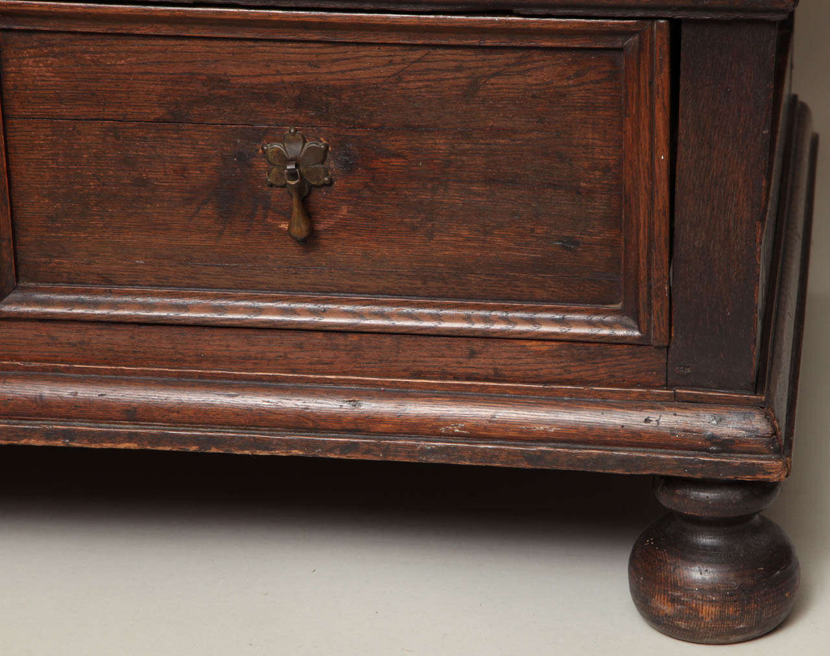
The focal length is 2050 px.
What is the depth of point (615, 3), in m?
1.42
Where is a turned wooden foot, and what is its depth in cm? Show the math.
Location: (713, 563)
Endpoints: (699, 481), (726, 641)
Size in the image = √((726 - 699)² + (641 - 481)²) = 162 px
Physical size ≈ 11.9 cm
Depth = focal length × physical size / size in the image = 2050 × 11.9 / 162 = 150.6 cm
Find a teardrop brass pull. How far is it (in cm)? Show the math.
Location: (298, 175)
Endpoints: (295, 128), (302, 242)
Size in the image = √((302 - 295)² + (242 - 128)²) = 114 px
Physical size ≈ 8.4 cm
Depth = focal length × physical size / size in the image = 2050 × 8.4 / 114 = 151.1 cm
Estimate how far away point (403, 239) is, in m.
1.52
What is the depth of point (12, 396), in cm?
157.5
